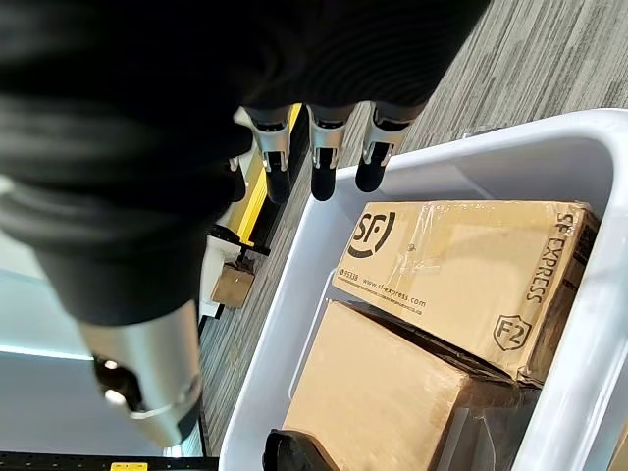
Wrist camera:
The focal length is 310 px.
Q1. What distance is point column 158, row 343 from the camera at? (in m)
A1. 0.066

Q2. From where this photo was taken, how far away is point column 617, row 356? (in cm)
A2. 14.6

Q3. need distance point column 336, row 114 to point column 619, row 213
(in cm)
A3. 15.6

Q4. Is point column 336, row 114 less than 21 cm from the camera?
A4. yes

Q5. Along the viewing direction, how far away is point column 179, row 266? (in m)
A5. 0.061

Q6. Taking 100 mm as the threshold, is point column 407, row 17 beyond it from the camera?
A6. no

